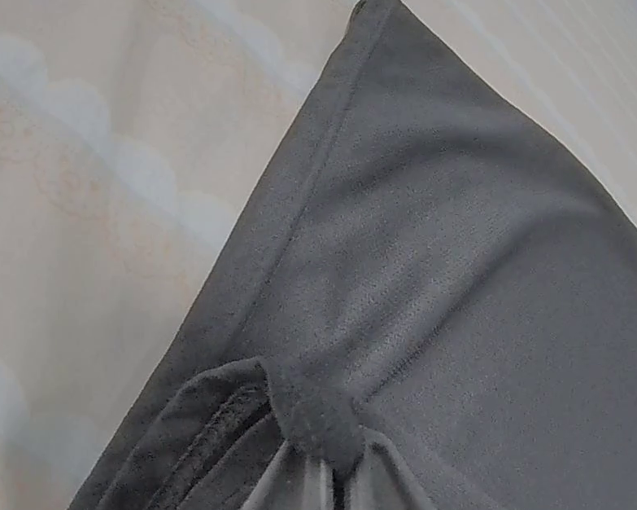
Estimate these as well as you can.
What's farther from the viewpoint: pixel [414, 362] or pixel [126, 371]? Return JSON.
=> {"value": "pixel [414, 362]"}
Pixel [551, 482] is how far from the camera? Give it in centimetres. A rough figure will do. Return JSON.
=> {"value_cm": 17}
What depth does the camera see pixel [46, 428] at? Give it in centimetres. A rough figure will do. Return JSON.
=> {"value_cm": 10}
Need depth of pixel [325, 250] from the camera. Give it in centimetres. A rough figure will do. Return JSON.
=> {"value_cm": 15}
